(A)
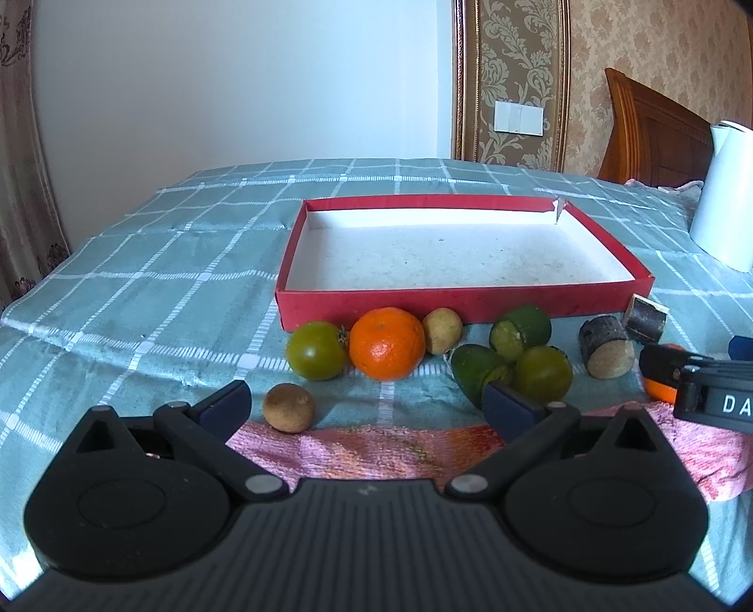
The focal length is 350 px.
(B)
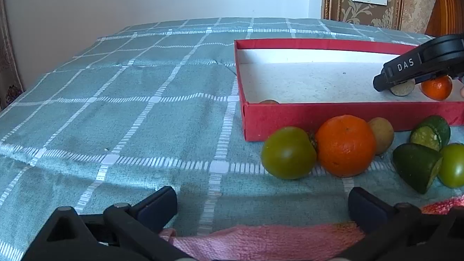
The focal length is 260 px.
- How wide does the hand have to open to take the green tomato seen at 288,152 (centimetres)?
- 3.4 centimetres
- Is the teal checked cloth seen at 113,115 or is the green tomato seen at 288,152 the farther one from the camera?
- the teal checked cloth
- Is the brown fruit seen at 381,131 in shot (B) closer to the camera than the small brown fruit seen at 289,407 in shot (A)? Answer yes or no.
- no
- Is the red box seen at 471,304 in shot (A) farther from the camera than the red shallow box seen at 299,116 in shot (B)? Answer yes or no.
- yes
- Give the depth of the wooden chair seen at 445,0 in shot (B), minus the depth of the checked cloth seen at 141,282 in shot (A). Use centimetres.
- 58.2 centimetres
